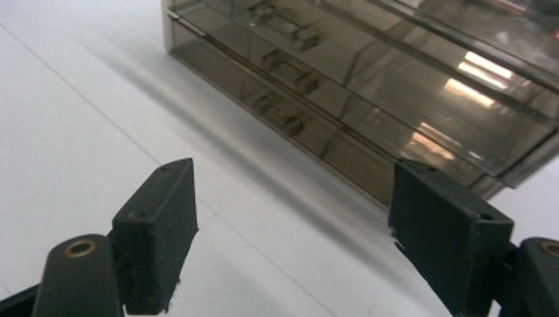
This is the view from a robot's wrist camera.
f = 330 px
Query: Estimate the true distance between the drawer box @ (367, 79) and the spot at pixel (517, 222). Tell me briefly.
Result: Approximately 5.6 inches.
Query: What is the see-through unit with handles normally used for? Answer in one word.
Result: Storage
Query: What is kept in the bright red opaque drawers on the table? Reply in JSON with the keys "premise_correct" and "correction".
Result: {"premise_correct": false, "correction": "The drawers are not bright red and opaque; they are see-through with a smoky brownish-grey tint."}
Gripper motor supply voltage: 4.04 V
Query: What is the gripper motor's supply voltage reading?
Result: The gripper motor's supply voltage reads 4.04 V.
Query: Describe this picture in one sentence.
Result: Two black gripper fingers reach over a white surface towards a smoky, see-through set of drawers with small handles.
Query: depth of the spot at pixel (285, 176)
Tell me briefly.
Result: Approximately 8.1 inches.
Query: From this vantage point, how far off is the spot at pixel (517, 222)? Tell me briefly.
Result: Roughly 8.5 inches from the viewpoint.
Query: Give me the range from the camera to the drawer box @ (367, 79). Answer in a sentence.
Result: The drawer box @ (367, 79) sits about 6.5 inches away.
